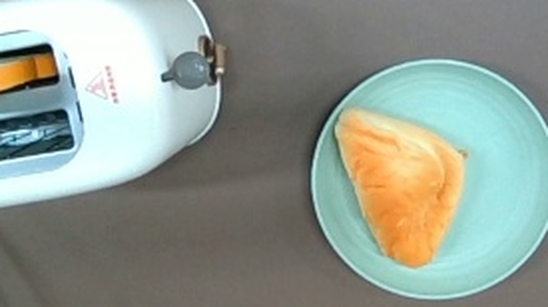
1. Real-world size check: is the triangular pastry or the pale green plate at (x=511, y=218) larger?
pale green plate
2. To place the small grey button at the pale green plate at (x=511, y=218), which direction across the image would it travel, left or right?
right
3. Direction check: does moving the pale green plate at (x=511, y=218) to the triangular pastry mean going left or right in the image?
left
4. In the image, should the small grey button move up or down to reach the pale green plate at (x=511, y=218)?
down
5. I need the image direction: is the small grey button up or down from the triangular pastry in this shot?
up
